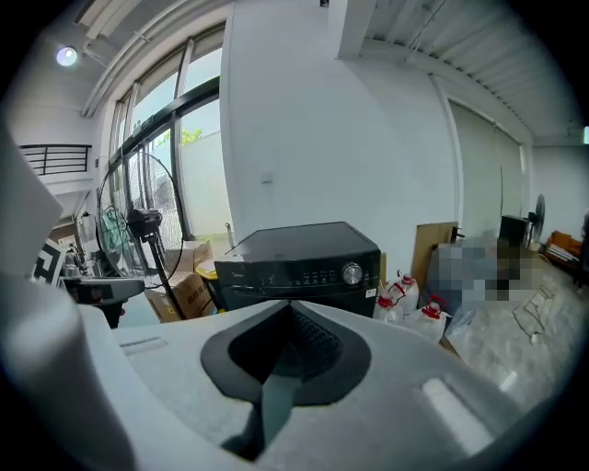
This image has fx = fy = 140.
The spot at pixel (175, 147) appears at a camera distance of 1323 millimeters.
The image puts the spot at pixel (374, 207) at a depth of 1046 millimeters.
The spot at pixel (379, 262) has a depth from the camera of 397 millimeters.
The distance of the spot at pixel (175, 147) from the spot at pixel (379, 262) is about 2369 millimeters.
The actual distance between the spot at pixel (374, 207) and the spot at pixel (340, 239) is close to 752 millimeters.
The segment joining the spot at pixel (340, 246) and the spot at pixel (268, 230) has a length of 547 millimeters.
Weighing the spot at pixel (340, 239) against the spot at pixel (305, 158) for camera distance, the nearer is the spot at pixel (340, 239).
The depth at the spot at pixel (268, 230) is 904 millimeters.
